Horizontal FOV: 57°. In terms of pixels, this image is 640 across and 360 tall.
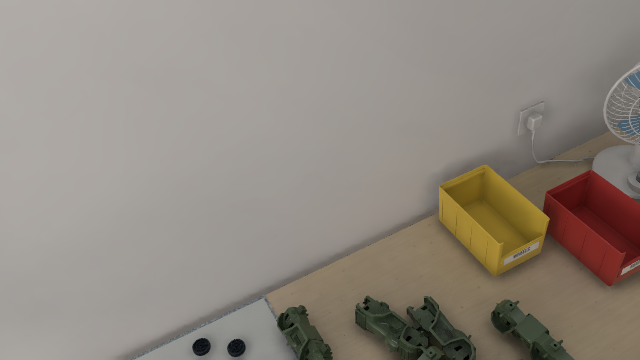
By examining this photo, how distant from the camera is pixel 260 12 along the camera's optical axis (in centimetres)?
105.9

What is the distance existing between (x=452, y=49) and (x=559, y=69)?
0.40 meters

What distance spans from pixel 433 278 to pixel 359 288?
18.3cm

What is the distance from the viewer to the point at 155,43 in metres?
1.00

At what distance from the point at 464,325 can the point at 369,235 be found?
0.37 meters

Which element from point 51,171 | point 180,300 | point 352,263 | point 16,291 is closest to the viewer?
point 51,171

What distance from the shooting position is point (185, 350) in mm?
1368

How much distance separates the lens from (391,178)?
1.50 metres

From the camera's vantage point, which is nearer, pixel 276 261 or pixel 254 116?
pixel 254 116

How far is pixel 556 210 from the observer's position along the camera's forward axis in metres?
1.43

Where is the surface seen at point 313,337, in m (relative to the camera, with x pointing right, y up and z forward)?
(-0.014, -0.344, 1.287)

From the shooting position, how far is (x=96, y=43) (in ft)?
3.14

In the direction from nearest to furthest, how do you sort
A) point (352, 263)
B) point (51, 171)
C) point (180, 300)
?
point (51, 171) → point (180, 300) → point (352, 263)

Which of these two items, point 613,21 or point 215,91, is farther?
point 613,21

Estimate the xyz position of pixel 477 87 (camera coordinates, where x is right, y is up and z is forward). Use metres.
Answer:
(0.386, 0.227, 1.446)

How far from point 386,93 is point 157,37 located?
1.748 feet

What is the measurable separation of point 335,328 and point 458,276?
1.078ft

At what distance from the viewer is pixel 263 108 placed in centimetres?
118.5

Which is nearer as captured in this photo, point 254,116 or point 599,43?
point 254,116

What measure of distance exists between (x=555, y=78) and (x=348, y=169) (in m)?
0.63

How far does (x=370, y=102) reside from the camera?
1.31 m

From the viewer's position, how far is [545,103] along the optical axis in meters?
1.61

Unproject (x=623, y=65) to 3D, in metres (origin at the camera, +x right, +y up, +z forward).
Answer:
(0.865, 0.326, 1.681)
